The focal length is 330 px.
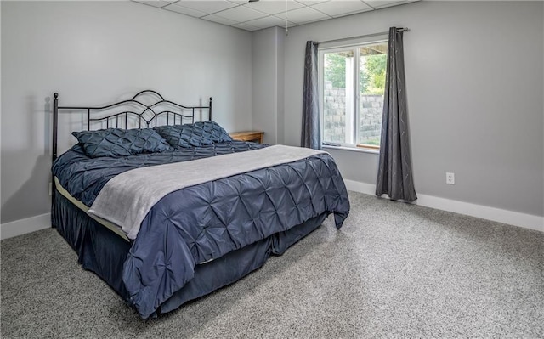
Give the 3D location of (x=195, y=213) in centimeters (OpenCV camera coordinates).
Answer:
(-44, 25, 188)

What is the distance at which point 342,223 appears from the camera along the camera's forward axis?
325 centimetres

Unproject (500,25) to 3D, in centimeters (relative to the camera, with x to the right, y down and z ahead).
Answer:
(219, -139, 316)

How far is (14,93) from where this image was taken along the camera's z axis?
9.45ft

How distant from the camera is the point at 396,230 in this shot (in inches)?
124

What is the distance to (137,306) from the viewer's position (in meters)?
1.63

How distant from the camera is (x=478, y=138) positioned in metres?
3.41

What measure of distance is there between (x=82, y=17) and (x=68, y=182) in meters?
1.78

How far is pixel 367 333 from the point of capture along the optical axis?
172 centimetres

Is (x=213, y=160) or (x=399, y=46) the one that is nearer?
(x=213, y=160)

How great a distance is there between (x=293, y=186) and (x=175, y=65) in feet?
8.30

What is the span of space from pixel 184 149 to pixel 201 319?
1929mm

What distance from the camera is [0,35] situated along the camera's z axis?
2.76 meters

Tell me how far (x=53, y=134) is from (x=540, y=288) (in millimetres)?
4079

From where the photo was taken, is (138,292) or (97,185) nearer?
(138,292)

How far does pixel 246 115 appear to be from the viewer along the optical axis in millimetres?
5234

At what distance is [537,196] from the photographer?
3113 mm

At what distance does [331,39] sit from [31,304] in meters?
4.24

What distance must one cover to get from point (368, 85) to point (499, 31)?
1.49 meters

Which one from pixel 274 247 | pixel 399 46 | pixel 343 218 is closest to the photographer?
pixel 274 247

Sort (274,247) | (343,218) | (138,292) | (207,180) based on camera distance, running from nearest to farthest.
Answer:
(138,292) → (207,180) → (274,247) → (343,218)

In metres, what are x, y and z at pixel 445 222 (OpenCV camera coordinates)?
(1.77, 0.54, 3.35)

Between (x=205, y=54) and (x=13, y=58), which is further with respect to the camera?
(x=205, y=54)
